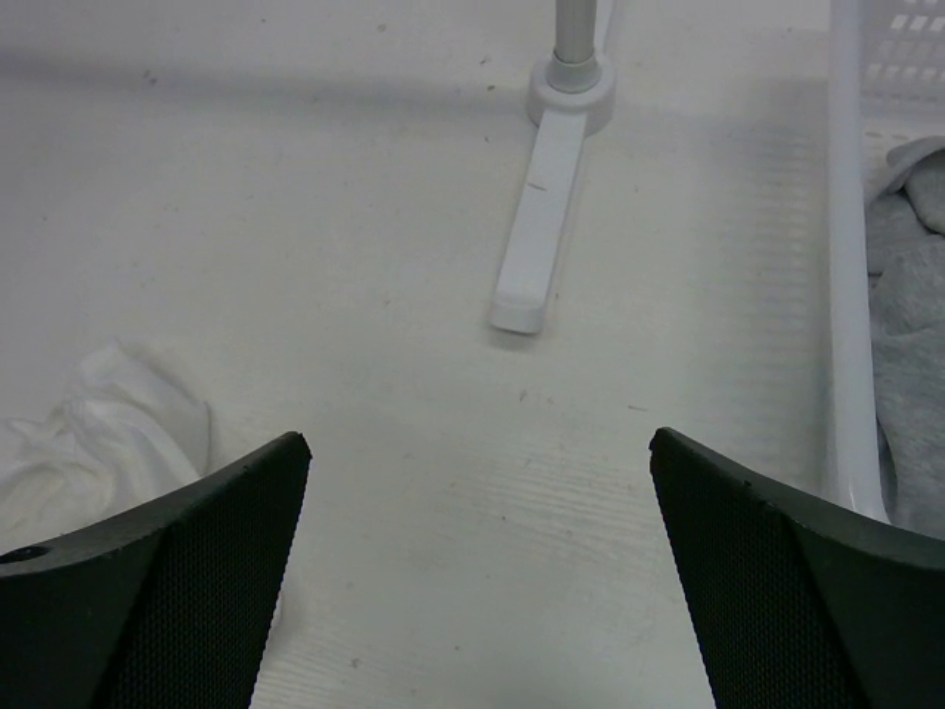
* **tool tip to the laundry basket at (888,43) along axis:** 281 millimetres.
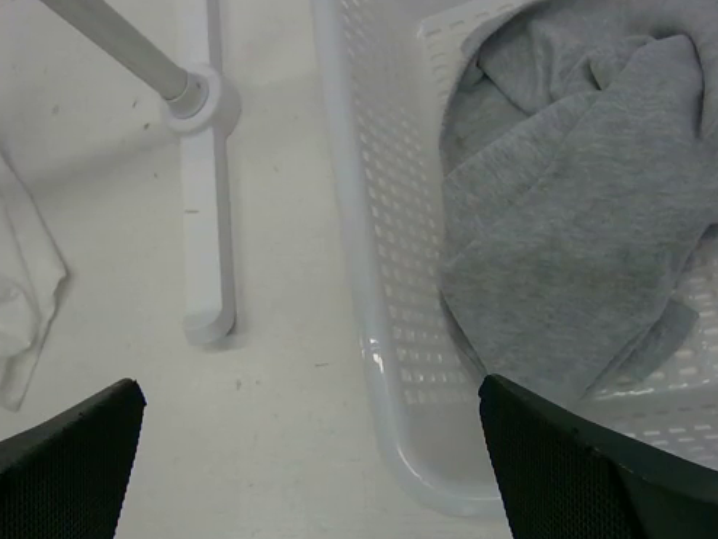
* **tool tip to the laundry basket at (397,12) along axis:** 303 millimetres.
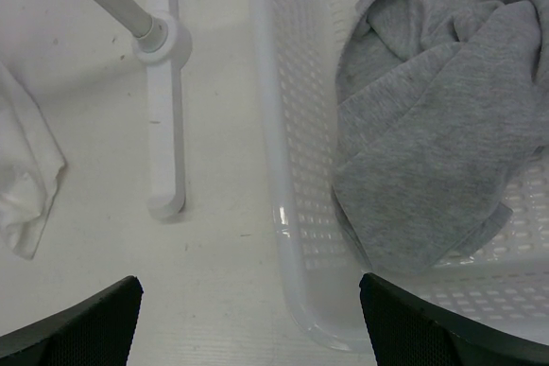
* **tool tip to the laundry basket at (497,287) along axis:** 53 millimetres.
